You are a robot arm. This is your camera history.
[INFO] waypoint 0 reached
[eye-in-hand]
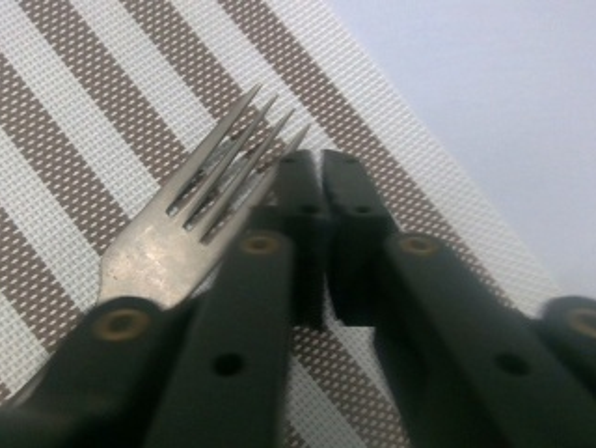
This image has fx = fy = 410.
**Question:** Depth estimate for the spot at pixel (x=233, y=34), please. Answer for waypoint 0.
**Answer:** 11.8cm, roughly.

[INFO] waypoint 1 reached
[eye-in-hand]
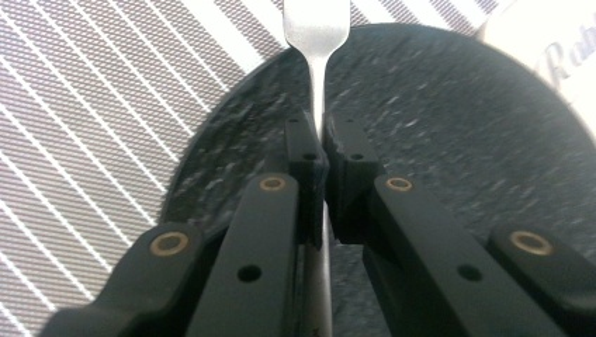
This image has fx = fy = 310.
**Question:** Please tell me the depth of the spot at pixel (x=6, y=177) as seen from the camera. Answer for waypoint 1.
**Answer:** Roughly 12.7cm.

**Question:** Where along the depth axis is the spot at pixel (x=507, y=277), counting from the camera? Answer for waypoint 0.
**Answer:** 11.6cm from the camera.

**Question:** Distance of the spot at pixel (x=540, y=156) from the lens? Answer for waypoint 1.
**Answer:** It's about 14.3cm away.

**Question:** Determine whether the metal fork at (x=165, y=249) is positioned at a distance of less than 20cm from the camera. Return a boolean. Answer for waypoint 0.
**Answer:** True

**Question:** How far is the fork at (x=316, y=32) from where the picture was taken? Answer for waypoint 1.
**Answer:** Maybe 11.6cm.

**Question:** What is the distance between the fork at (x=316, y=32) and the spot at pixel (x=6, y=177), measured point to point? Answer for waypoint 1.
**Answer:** About 14.1cm.

